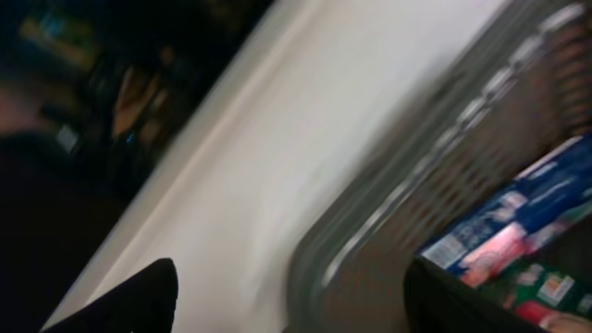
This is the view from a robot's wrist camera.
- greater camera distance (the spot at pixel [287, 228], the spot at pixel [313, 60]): The spot at pixel [287, 228]
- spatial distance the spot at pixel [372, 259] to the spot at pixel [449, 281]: 28 centimetres
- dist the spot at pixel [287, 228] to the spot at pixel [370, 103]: 22 centimetres
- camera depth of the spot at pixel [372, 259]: 35 centimetres
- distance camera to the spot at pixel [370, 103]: 40 centimetres
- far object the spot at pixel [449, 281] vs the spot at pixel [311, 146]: The spot at pixel [311, 146]
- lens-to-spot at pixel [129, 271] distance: 40 centimetres
